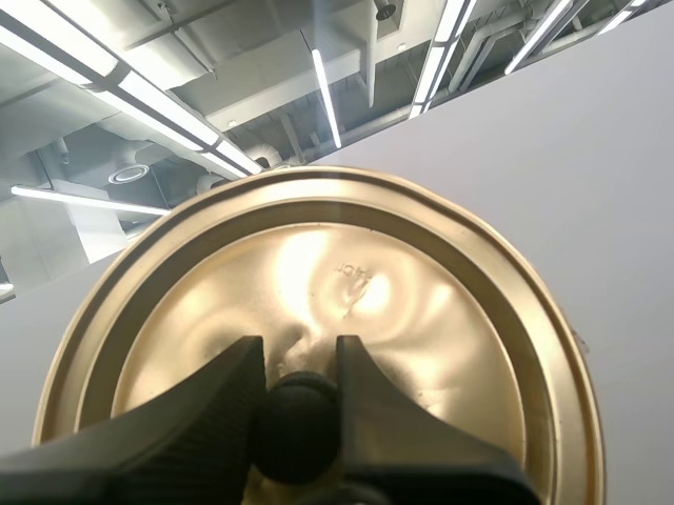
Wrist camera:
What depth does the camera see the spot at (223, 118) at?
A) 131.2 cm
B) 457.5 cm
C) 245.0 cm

C

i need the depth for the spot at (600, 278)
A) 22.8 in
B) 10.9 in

B

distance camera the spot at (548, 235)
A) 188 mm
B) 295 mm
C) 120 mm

B

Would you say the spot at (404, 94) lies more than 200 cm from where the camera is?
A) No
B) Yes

B

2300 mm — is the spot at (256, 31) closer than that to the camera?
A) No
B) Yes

B

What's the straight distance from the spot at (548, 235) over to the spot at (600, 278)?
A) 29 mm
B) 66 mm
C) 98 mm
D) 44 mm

D

